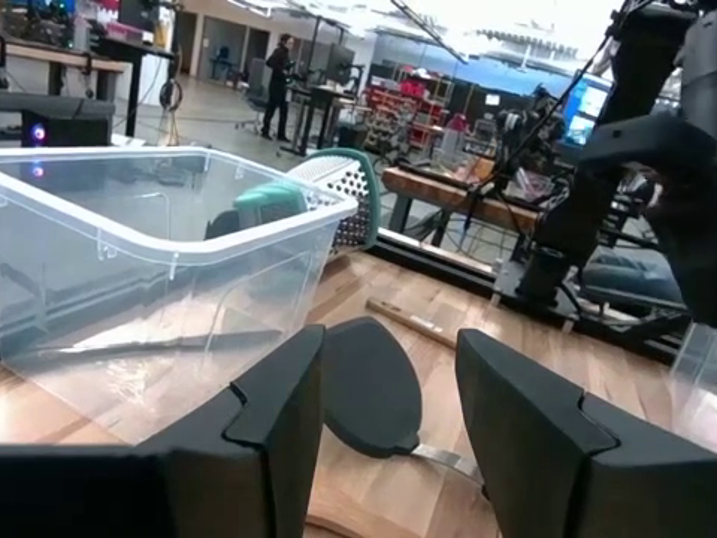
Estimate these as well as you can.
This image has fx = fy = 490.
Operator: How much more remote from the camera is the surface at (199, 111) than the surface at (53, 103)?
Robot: About 1.45 meters.
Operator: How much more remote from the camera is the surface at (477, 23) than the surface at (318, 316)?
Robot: About 3.78 meters.
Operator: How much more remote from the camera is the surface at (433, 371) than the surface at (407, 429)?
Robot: About 0.13 meters.
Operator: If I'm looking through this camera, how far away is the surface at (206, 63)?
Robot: About 4.62 meters.
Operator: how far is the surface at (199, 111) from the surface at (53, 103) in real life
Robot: About 1.56 meters.
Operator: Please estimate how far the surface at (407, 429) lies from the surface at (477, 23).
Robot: About 4.71 meters.
